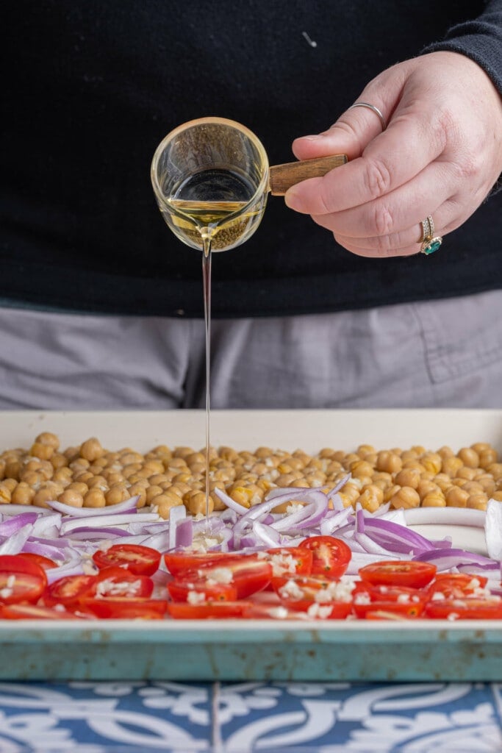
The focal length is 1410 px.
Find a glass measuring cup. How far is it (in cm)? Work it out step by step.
Position in the image: (220, 181)
Endpoints: (154, 191), (345, 161)
Apparent size = √((345 - 154)² + (191 - 161)²) = 193 px
True size ≈ 10.7 cm
Distance = focal length · true size / apparent size = 1410 · 10.7 / 193 = 78.2 cm
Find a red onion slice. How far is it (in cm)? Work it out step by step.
Position in the image: (96, 510)
Endpoints: (48, 504), (136, 507)
Apparent size = √((136 - 48)² + (507 - 504)²) = 88 px
True size ≈ 5.3 cm
Distance = focal length · true size / apparent size = 1410 · 5.3 / 88 = 84.9 cm
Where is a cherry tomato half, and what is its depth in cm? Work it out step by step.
Position in the image: (126, 607)
Endpoints: (82, 605), (166, 609)
Apparent size = √((166 - 82)² + (609 - 605)²) = 84 px
True size ≈ 3.8 cm
Distance = focal length · true size / apparent size = 1410 · 3.8 / 84 = 63.8 cm
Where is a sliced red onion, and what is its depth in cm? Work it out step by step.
Position in the image: (105, 520)
Endpoints: (61, 525), (157, 515)
Apparent size = √((157 - 61)² + (525 - 515)²) = 97 px
True size ≈ 5.7 cm
Distance = focal length · true size / apparent size = 1410 · 5.7 / 97 = 82.9 cm
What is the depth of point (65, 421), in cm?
97.9
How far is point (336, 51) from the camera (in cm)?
94.8
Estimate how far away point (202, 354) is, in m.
1.055
